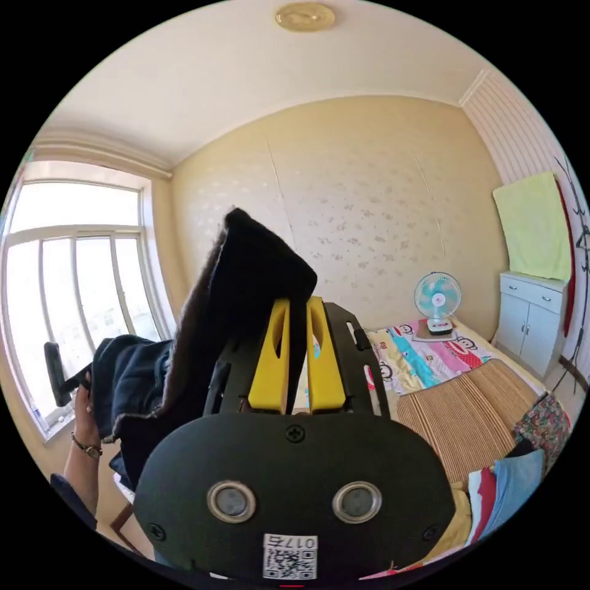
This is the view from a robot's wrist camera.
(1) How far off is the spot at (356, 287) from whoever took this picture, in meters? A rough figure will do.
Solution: The spot at (356, 287) sits about 1.45 m away.
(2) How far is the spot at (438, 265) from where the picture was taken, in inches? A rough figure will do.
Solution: Somewhere near 47 in.
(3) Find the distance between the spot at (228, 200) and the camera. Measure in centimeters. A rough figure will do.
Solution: That's 143 cm.
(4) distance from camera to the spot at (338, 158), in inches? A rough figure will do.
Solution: Roughly 46 in from the viewpoint.
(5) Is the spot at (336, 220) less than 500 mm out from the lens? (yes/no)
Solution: no
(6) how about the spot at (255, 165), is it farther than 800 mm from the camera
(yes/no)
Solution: yes
